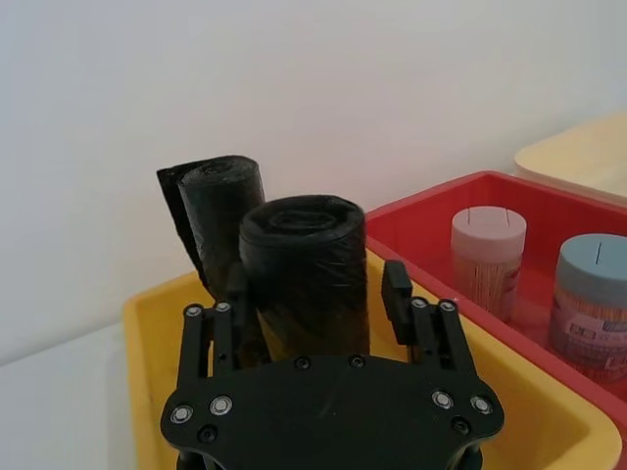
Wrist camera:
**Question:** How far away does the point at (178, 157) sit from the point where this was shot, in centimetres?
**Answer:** 35.5 centimetres.

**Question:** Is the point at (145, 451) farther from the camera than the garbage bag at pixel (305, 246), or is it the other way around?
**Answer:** The point at (145, 451).

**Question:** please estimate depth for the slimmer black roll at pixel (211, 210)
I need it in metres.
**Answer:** 0.199 metres.

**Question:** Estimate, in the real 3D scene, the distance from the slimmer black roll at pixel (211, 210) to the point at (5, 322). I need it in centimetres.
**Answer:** 28.3 centimetres.

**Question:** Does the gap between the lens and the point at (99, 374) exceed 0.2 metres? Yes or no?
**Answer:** Yes.

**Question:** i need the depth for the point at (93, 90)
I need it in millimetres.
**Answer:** 309 millimetres.

